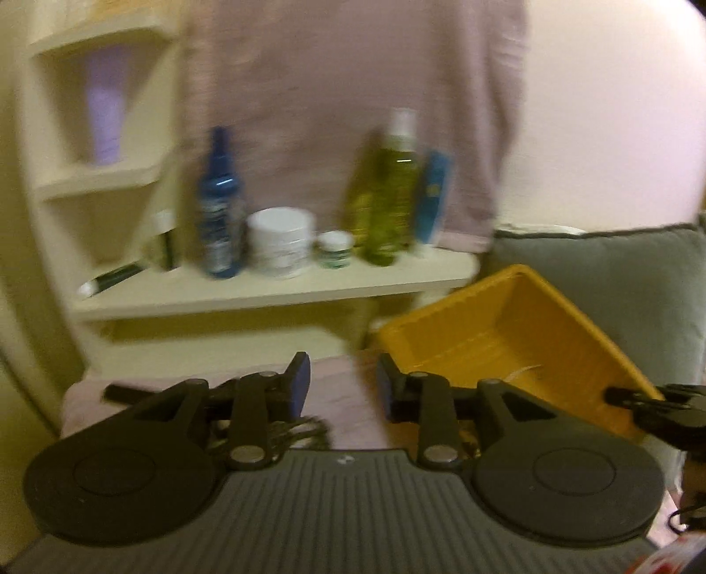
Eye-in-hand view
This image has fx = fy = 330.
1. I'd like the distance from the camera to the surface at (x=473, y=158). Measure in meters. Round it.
about 0.38m
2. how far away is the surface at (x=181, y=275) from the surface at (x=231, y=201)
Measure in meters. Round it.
about 0.10m
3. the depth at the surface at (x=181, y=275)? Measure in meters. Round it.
about 0.32m
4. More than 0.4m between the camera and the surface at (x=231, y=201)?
no
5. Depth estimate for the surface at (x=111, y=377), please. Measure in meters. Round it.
about 0.30m
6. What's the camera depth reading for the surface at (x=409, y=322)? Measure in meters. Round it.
about 0.36m
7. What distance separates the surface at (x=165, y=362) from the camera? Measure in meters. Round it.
about 0.34m
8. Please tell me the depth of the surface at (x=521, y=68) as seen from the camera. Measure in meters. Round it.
about 0.32m
